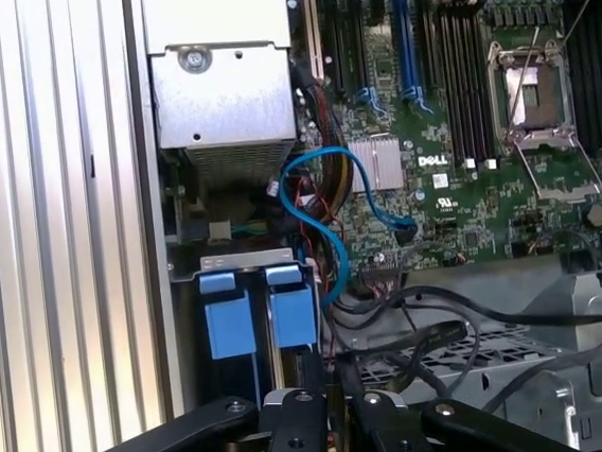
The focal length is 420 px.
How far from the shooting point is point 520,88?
37.9 cm

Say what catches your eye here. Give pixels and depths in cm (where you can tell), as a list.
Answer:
- green mainboard [463, 185]: 37.0 cm
- disk [294, 319]: 20.1 cm
- thin blue cable [321, 225]

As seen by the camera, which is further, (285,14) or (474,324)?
(474,324)

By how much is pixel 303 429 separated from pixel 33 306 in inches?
11.87

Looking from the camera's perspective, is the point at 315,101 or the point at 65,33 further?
the point at 65,33

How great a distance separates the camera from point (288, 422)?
9.9 centimetres

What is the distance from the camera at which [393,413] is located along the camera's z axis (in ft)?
0.34

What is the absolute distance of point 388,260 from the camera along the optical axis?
354mm

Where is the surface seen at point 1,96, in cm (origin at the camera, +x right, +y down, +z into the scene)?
(-23.2, -10.1, 32.2)

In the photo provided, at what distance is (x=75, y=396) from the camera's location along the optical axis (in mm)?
315

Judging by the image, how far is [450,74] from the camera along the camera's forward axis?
0.37 metres

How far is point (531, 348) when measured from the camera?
306 mm

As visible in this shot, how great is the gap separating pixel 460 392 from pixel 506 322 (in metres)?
0.10

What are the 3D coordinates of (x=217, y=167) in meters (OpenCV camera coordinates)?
(-0.047, -0.033, 0.240)

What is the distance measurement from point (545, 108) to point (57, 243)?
0.43 meters

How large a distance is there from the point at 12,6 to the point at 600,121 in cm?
51.0

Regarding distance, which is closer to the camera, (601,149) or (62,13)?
(62,13)

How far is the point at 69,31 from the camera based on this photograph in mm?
335
